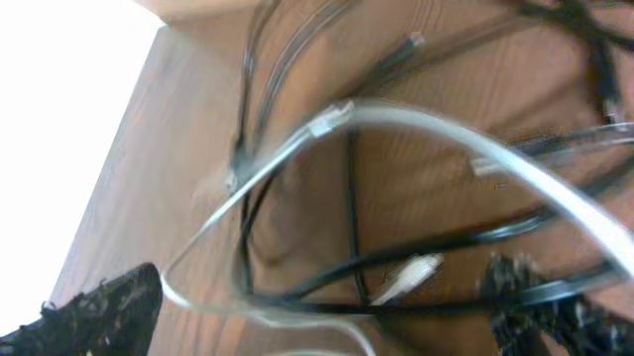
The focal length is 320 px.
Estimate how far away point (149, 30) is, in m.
0.438
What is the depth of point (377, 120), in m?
0.195
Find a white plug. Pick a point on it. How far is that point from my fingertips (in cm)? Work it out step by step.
Where the fingertips would meet: at (313, 294), depth ≈ 9.5 cm
White plug: at (406, 277), depth ≈ 15.8 cm
Forward = object depth - fingertip depth = 15.8 - 9.5 = 6.3 cm
Right of the fingertips ≈ 4.6 cm
Down from the fingertips ≈ 1.5 cm
Total distance = √(forward² + right² + down²) = √(6.3² + 4.6² + 1.5²) = 7.9 cm
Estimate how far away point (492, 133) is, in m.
0.153
